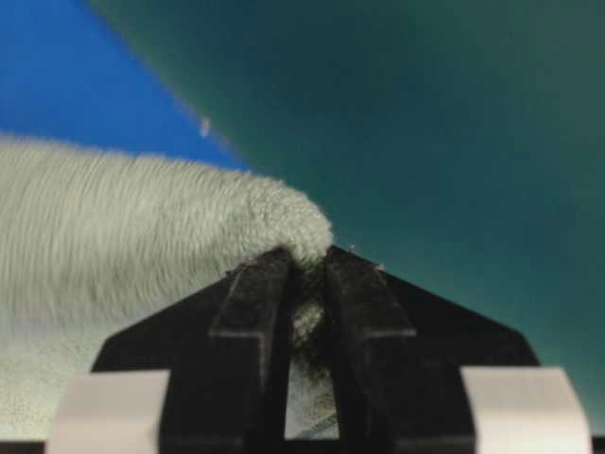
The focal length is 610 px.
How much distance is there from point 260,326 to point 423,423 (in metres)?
0.031

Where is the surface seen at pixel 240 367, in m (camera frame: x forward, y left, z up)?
(0.083, 0.008, -0.018)

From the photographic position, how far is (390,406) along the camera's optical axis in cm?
7.8

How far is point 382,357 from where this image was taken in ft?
0.280

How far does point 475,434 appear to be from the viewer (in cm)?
7.7

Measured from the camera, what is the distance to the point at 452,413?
0.252ft

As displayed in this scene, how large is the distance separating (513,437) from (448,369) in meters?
0.011

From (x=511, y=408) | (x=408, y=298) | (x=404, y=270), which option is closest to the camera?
(x=511, y=408)

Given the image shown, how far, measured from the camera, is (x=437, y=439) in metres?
0.076

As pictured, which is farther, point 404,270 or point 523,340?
point 404,270

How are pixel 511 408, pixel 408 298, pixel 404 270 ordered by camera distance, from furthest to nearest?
1. pixel 404 270
2. pixel 408 298
3. pixel 511 408

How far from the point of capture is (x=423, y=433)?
0.076 meters

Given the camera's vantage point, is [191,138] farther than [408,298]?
Yes

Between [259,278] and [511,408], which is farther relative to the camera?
[259,278]

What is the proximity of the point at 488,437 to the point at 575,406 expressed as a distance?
0.011 m

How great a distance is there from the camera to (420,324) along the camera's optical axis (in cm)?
9.4

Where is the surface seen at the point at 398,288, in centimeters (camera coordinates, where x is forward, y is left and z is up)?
(11.3, -1.8, -1.0)

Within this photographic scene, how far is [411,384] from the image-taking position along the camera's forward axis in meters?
0.079

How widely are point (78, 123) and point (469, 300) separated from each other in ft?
1.058

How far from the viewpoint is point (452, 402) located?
7.7 cm

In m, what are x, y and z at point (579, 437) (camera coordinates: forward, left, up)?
(0.072, -0.033, -0.024)

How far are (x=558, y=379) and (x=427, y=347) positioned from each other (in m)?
0.017
